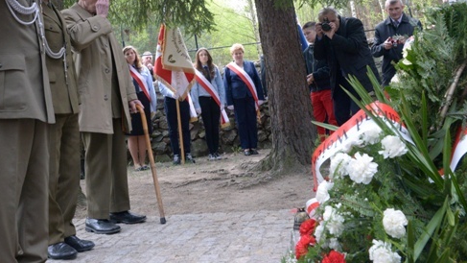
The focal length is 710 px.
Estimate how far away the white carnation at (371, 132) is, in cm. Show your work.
Edges: (371, 120), (371, 144)
Actual span ≈ 9.9 cm
Apparent span = 144 - 120 = 24 px
Distance = focal length × actual span / apparent span = 710 × 9.9 / 24 = 292.9 cm
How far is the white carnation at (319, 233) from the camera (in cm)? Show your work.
Edges: (322, 222), (316, 241)
Actual span ≈ 8.1 cm
Apparent span = √((322 - 316)² + (241 - 222)²) = 20 px
Distance = focal length × actual span / apparent span = 710 × 8.1 / 20 = 287.6 cm
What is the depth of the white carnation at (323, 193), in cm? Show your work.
Edges: (326, 181), (320, 203)
Actual span ≈ 9.9 cm
Apparent span = √((326 - 320)² + (203 - 181)²) = 23 px
Distance = focal length × actual span / apparent span = 710 × 9.9 / 23 = 305.6 cm
